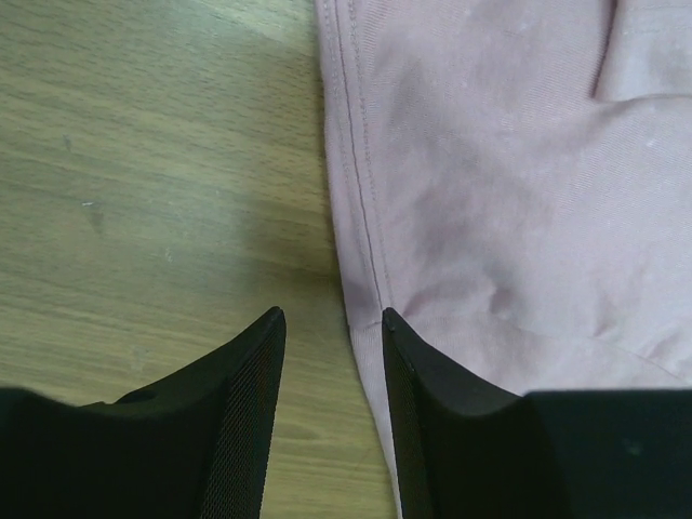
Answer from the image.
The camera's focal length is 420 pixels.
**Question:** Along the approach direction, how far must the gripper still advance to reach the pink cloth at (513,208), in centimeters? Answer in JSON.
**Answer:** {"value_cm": 3.6}

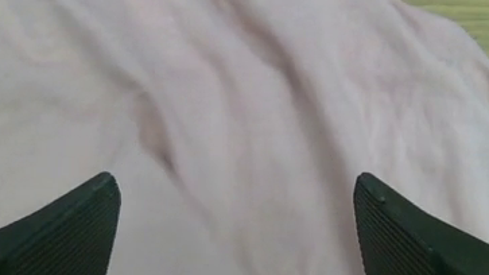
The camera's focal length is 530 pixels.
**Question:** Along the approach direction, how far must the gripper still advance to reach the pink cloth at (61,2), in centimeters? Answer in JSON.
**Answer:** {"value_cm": 16.6}

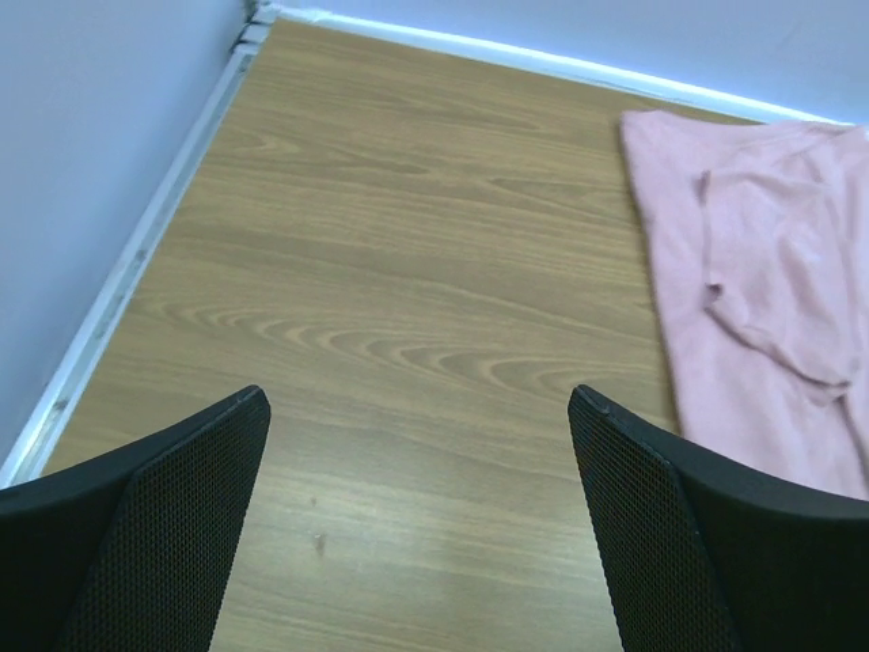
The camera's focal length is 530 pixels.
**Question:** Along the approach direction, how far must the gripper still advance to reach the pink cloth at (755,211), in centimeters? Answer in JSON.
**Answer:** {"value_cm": 28.7}

